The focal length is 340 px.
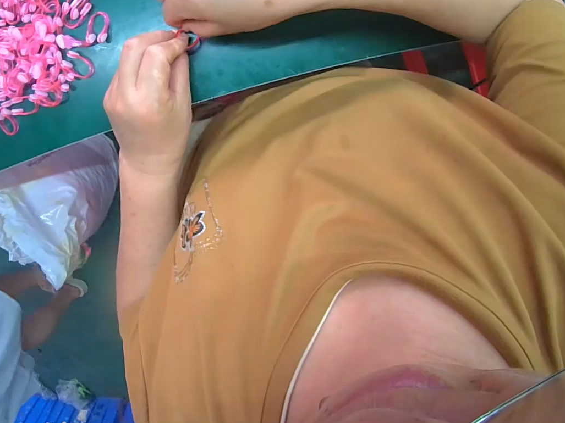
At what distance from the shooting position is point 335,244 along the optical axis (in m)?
0.198

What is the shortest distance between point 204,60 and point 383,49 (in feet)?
0.605

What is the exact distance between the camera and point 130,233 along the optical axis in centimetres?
33.7

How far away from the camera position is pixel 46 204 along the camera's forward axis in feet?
2.285

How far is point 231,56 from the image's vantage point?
0.985 ft

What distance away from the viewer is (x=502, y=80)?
201mm

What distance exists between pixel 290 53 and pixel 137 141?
0.168m

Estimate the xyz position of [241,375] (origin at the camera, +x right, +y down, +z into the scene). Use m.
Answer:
(-0.020, 0.098, 0.183)

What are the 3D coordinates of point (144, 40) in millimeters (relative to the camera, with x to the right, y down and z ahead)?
(-103, -134, 223)

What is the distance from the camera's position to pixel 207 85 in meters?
0.311

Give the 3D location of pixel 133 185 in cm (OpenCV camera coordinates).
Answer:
(-14.5, -2.5, 30.7)

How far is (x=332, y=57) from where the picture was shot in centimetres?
30.9

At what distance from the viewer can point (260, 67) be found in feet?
1.004

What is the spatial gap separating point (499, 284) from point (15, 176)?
36.40 inches

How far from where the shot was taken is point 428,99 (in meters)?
0.229
